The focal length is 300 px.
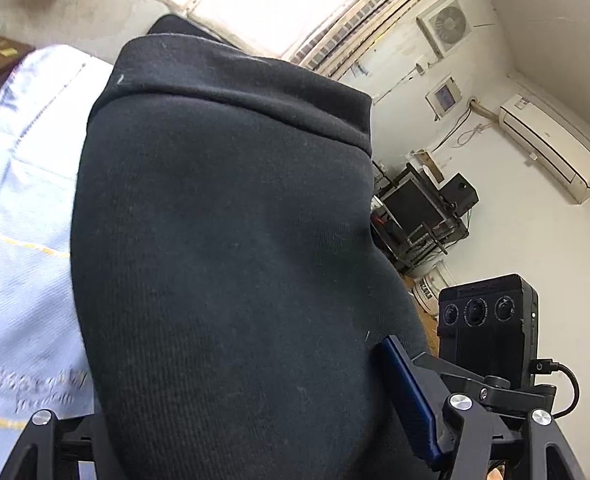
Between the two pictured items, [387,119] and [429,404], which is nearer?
[429,404]

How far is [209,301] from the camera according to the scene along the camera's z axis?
77 millimetres

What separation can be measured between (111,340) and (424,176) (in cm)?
193.9

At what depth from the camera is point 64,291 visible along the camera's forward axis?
19.9 centimetres

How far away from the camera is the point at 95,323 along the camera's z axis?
59mm

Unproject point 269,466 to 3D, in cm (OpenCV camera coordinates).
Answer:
(-0.6, 5.9, 6.3)

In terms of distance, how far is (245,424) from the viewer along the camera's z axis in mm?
65

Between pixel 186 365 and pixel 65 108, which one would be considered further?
pixel 65 108

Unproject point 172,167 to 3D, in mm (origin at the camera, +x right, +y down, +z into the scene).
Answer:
(-38, -23, 86)

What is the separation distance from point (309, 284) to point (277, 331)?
2.4cm

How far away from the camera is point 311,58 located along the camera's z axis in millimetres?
1204

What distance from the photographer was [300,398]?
80 millimetres

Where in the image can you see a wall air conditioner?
(552, 150)

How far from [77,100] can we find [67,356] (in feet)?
1.388

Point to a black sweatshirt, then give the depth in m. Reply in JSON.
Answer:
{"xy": [230, 273], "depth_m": 0.086}

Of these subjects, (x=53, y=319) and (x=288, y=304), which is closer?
(x=288, y=304)

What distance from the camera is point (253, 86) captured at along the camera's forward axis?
4.60 inches

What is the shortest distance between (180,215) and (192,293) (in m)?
0.024

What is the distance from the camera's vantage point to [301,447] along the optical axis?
0.073 meters
